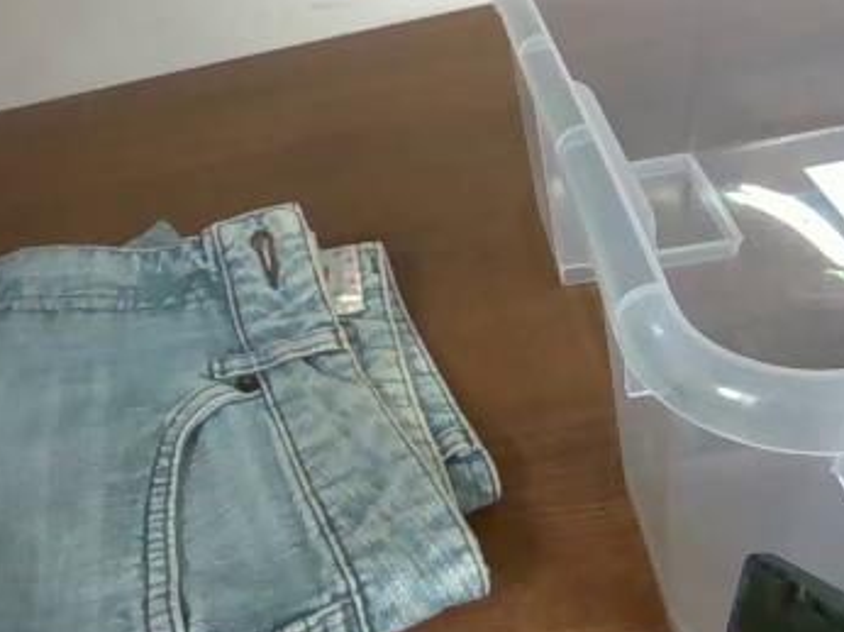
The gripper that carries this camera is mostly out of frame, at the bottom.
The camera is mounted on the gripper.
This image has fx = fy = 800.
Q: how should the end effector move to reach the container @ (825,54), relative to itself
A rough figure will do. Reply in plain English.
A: 8 in right, 1 in up and 11 in forward, gripper frame.
